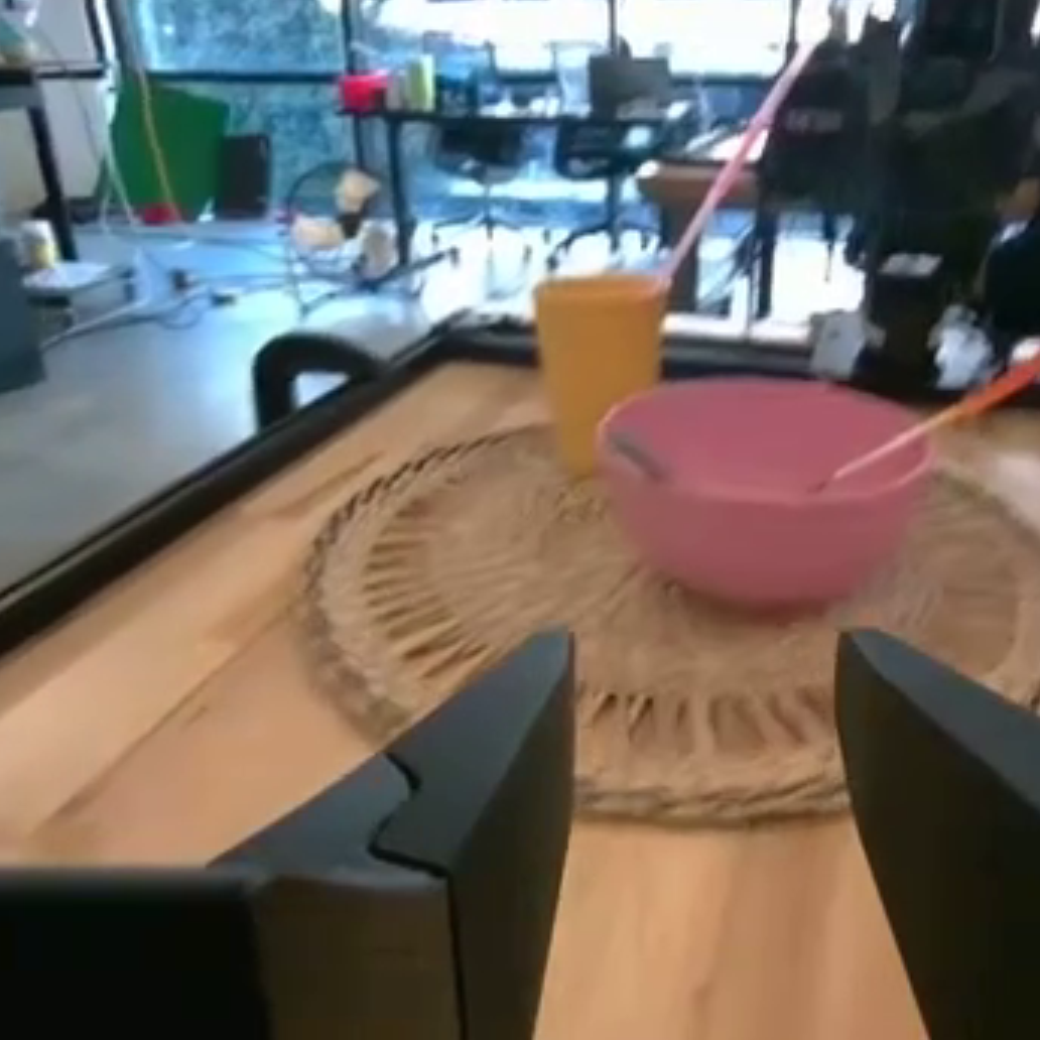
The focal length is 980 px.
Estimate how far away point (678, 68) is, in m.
4.152
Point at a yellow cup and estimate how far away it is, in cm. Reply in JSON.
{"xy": [600, 312], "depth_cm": 53.1}
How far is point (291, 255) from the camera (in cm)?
461.0
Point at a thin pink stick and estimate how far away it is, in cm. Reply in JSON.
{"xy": [793, 71], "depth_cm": 55.6}
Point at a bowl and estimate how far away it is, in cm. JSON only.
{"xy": [760, 542], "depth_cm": 39.5}
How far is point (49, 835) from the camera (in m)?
0.327
